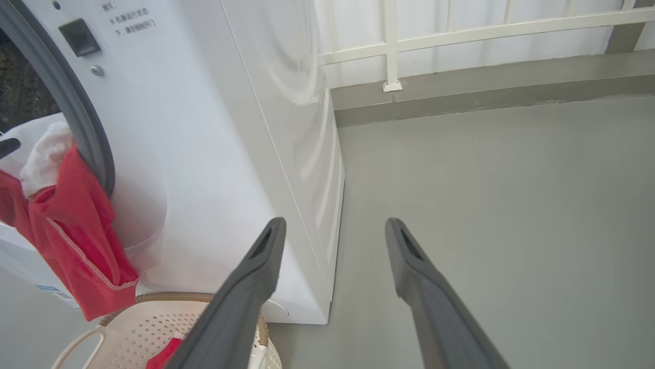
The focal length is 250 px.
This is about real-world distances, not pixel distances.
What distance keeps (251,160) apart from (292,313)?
0.27 metres

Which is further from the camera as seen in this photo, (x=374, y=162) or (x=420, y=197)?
(x=374, y=162)

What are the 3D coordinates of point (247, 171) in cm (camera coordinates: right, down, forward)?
(-6.3, -1.0, 20.4)

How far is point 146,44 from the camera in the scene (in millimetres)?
149

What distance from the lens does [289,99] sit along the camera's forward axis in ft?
0.97

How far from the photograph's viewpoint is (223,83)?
6.80 inches

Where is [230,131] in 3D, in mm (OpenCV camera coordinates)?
(-68, -38, 182)

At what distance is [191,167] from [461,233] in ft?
1.62

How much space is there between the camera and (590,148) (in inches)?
23.38

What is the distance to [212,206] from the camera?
0.777 ft

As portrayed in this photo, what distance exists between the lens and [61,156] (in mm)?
258

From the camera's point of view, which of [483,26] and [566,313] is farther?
[483,26]

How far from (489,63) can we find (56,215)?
49.54 inches

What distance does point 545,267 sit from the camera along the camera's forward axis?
41.1cm

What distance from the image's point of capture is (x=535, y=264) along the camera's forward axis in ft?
1.37

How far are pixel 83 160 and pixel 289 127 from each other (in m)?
0.21

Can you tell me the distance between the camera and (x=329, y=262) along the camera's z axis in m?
0.44

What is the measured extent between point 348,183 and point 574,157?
1.823 feet

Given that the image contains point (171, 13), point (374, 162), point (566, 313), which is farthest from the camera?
point (374, 162)

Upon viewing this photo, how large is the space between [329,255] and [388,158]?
40.1 centimetres

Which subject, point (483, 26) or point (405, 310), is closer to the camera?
point (405, 310)

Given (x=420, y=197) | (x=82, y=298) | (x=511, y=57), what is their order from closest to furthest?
(x=82, y=298)
(x=420, y=197)
(x=511, y=57)

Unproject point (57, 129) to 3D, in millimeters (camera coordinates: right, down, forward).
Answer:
(-285, -58, 256)
